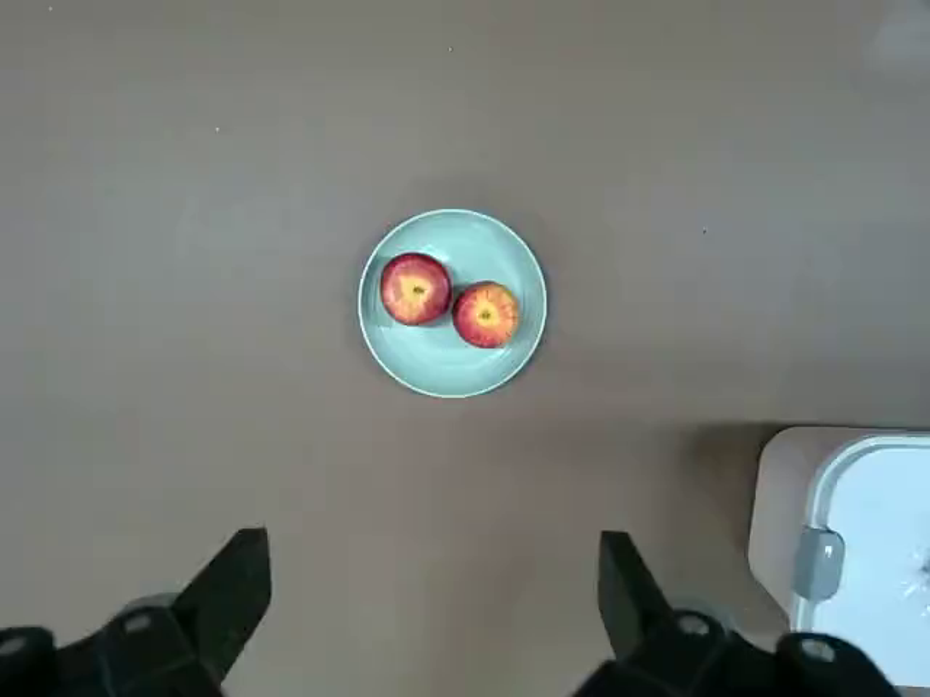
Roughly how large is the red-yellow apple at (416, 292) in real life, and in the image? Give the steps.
Physical span ≈ 6.9 cm
Edges: (416, 253), (416, 324)
Span in the image = 324 - 253 = 71 px
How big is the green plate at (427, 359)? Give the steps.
Physical span ≈ 19.9 cm
Edges: (451, 209), (451, 397)
Span in the image = 397 - 209 = 188 px
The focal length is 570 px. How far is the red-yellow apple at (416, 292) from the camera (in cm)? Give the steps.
Depth = focal length * physical span / span in the image = 570 * 6.9 / 71 = 55.4 cm
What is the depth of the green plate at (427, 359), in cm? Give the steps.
Depth = focal length * physical span / span in the image = 570 * 19.9 / 188 = 60.3 cm
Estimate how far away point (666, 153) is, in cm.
61.0
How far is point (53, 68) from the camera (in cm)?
58.1
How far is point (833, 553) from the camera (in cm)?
50.7
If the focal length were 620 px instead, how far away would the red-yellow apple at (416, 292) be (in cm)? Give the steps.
Depth = focal length * physical span / span in the image = 620 * 6.9 / 71 = 60.3 cm
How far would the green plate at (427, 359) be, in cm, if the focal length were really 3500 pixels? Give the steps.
Depth = focal length * physical span / span in the image = 3500 * 19.9 / 188 = 370.5 cm
